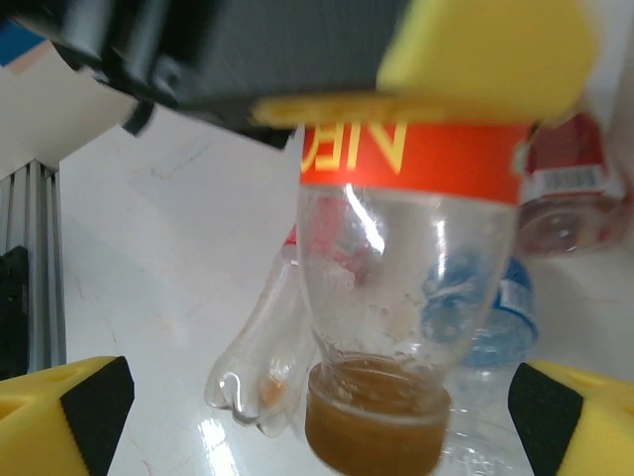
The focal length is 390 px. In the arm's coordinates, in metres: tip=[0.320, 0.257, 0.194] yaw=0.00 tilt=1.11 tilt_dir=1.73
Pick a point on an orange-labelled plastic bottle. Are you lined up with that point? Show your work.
Orange-labelled plastic bottle: pixel (396, 258)
Where the gripper would land, going straight down: (326, 382)
Error right in the image ≈ 0.023 m
Error up in the image ≈ 0.019 m
Image right, in the arm's axes = (cos(yaw), sin(yaw)) = (cos(0.00), sin(0.00)) = (1.000, 0.000)
Image up, in the arm's axes = (-sin(yaw), cos(yaw)) = (0.000, 1.000)
Move = error right · image right + error up · image up = 0.023 · (1.000, 0.000) + 0.019 · (0.000, 1.000) = (0.023, 0.019) m
New position = tip + move = (0.320, 0.257) + (0.023, 0.019) = (0.343, 0.276) m
Distance to move = √(0.023² + 0.019²) = 0.030 m
Lined up (within 0.02 m)? 0.030 ≥ 0.02, so no
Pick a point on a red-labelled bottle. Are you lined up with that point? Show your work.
Red-labelled bottle: pixel (263, 372)
Where the gripper would land, going straight down: (326, 382)
Error right in the image ≈ -0.102 m
Error up in the image ≈ 0.060 m
Image right, in the arm's axes = (cos(yaw), sin(yaw)) = (cos(0.00), sin(0.00)) = (1.000, 0.000)
Image up, in the arm's axes = (-sin(yaw), cos(yaw)) = (0.000, 1.000)
Move = error right · image right + error up · image up = -0.102 · (1.000, 0.000) + 0.060 · (0.000, 1.000) = (-0.102, 0.060) m
New position = tip + move = (0.320, 0.257) + (-0.102, 0.060) = (0.218, 0.317) m
Distance to move = √((-0.102)² + 0.060²) = 0.118 m
Lined up (within 0.02 m)? 0.118 ≥ 0.02, so no
